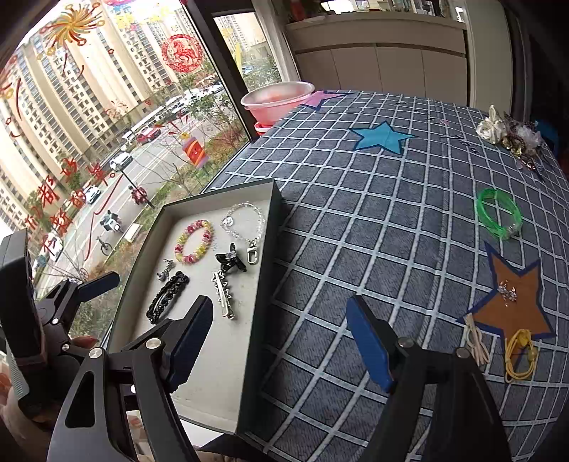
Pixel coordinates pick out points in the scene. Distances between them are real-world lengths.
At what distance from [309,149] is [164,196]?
2.703 ft

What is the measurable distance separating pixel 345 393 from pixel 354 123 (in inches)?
17.54

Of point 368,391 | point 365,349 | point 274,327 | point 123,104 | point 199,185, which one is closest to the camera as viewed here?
point 365,349

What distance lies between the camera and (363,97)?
0.46m

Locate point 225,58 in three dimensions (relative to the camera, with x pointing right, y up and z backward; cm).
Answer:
(-29.0, 101.1, -85.2)

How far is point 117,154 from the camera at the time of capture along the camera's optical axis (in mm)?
665

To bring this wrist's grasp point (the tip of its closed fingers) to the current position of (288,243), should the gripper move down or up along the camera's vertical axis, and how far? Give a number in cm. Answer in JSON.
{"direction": "up", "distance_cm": 3.5}

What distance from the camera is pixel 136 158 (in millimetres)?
746

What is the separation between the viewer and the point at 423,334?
14.6cm

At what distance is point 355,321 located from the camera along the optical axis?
95 millimetres

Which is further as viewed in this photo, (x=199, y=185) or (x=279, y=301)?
(x=199, y=185)

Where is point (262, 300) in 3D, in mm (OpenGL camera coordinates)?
(-15, -53, -197)

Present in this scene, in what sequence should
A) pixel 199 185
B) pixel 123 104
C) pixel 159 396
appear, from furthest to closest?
1. pixel 199 185
2. pixel 123 104
3. pixel 159 396

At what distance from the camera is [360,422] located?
12.3 cm

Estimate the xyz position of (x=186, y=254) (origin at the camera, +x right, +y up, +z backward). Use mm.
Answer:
(-129, -16, -289)

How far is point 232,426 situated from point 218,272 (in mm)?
169

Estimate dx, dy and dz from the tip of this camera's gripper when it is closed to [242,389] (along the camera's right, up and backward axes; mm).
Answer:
(-28, -73, -6)

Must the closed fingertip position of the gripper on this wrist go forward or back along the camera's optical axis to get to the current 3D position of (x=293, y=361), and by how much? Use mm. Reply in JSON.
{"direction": "forward", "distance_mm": 44}

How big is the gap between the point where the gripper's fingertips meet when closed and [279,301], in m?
0.09

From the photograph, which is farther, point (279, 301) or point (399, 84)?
point (399, 84)

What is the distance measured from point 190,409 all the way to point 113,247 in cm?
87.1

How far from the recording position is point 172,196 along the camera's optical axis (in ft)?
3.15

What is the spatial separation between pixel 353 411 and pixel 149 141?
107.4 cm

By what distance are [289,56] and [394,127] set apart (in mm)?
1195

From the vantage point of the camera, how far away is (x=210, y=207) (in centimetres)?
32.6

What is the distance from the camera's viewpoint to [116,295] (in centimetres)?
79.0
